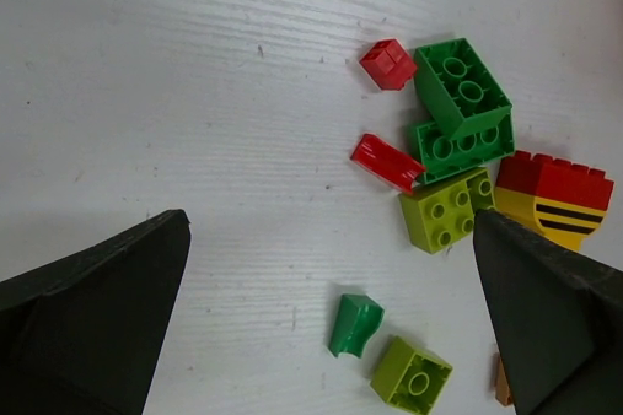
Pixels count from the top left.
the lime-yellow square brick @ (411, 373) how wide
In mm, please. Close to 39 mm.
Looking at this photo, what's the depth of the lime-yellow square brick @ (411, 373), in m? The depth is 0.260 m.
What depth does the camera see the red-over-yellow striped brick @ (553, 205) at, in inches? 10.6 in, roughly.
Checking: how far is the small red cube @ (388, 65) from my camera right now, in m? Roughly 0.230 m.
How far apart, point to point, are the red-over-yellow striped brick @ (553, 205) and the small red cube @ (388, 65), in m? It's about 0.126 m.
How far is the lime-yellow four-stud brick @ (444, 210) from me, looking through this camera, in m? Depth: 0.248 m.
